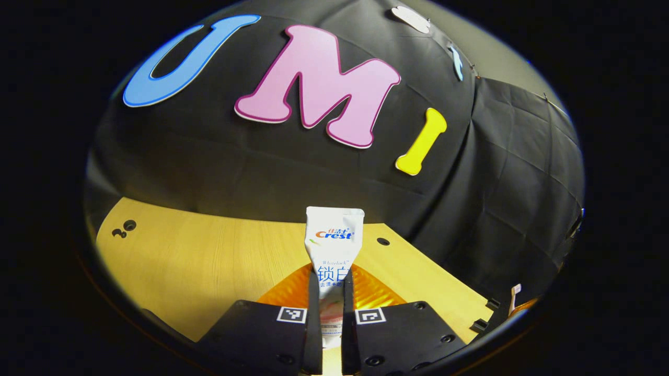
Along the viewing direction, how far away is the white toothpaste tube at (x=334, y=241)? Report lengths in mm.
The depth at the white toothpaste tube at (x=334, y=241) is 118 millimetres.
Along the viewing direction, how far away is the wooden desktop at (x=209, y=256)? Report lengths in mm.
The depth at the wooden desktop at (x=209, y=256) is 265 millimetres.
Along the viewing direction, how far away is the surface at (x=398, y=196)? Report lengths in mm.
The depth at the surface at (x=398, y=196) is 629 millimetres.
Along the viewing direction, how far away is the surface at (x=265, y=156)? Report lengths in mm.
The depth at the surface at (x=265, y=156) is 354 millimetres.
